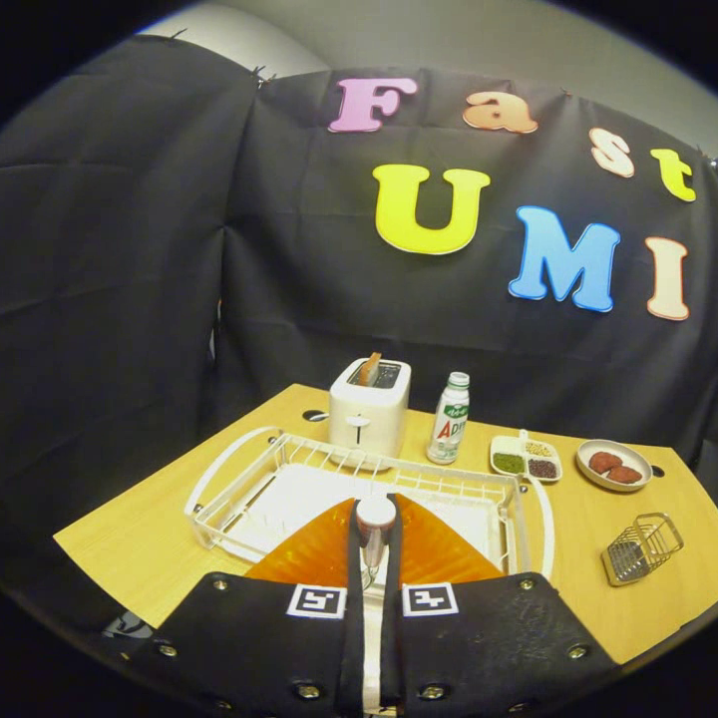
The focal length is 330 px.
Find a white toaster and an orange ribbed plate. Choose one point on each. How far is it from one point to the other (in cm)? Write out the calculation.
White toaster: pixel (370, 409), depth ≈ 48.8 cm
Orange ribbed plate: pixel (317, 556), depth ≈ 9.0 cm
Offset in the image plane ≈ 0.7 cm
Depth offset = 48.8 − 9.0 = 39.8 cm
Straight-line distance = √(offset in the image plane² + depth offset²) = √(0.7² + 39.8²) = 39.8 cm
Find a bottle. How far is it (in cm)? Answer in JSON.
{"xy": [449, 420], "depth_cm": 53.7}
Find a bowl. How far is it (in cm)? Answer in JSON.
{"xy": [612, 465], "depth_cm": 53.1}
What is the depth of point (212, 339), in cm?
92.5
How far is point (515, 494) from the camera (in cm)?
39.6
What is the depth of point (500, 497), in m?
0.467
